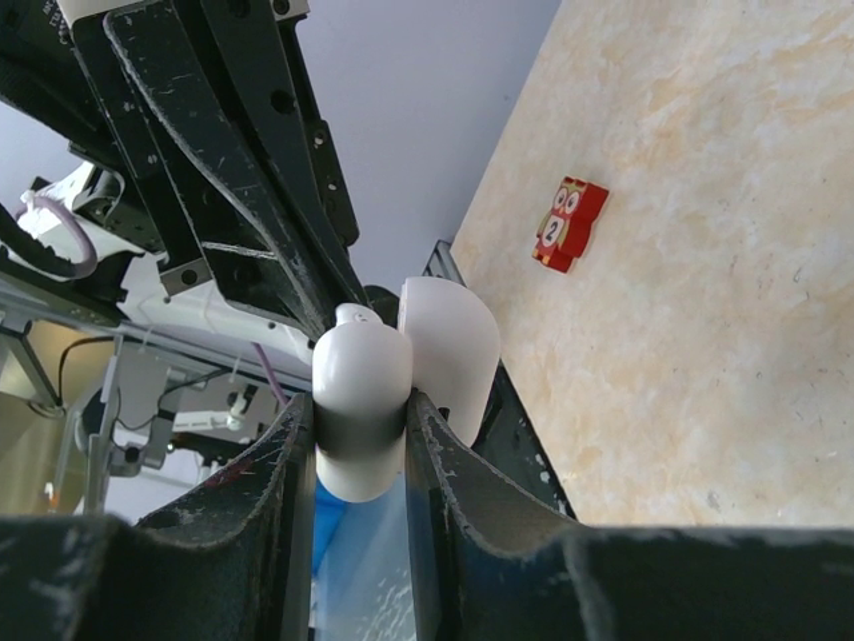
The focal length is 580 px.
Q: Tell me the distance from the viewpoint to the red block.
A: 0.436 m.
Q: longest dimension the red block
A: 0.068 m.
